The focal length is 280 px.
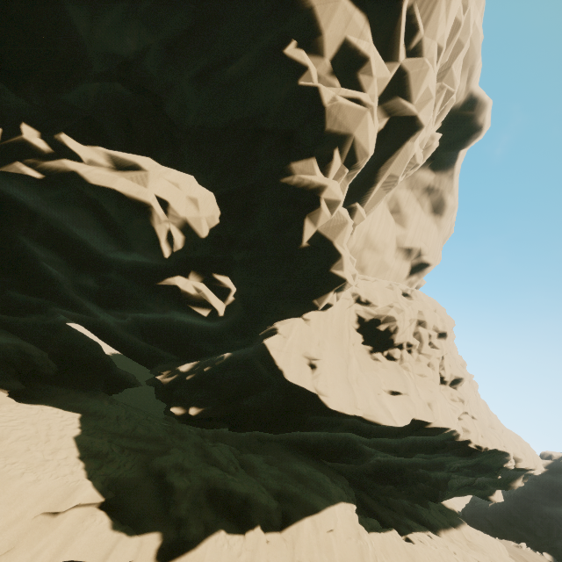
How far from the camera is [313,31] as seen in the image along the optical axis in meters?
11.9

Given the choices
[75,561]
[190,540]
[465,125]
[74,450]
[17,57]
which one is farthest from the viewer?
[465,125]

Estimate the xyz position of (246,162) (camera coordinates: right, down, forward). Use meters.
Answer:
(-1.55, -5.29, 12.59)

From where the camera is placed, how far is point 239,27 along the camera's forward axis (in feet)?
38.4

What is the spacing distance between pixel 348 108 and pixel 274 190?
4734 millimetres

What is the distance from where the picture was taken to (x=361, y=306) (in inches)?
700

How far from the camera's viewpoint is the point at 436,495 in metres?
22.0

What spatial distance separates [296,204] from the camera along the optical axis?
41.9 feet

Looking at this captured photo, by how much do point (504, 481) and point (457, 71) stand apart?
33.8 m

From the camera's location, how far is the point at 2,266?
11781 millimetres

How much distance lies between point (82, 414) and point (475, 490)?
113 feet

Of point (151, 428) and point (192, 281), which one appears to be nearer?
point (192, 281)

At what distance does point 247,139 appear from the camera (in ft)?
40.3

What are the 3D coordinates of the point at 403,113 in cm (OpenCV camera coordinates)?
(646, -882, 1482)

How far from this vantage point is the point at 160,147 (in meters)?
12.3

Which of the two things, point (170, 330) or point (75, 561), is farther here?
point (170, 330)

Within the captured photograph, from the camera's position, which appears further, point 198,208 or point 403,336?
point 403,336

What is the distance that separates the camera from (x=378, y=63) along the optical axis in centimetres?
1330

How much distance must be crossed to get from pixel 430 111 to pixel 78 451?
23149 mm

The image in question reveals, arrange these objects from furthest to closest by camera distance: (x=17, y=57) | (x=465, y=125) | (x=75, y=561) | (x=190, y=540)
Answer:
(x=465, y=125) > (x=17, y=57) > (x=190, y=540) > (x=75, y=561)

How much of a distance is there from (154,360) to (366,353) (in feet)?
41.3

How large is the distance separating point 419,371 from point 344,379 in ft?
18.3

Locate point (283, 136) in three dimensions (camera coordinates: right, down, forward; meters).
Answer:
(0.10, -6.34, 12.33)
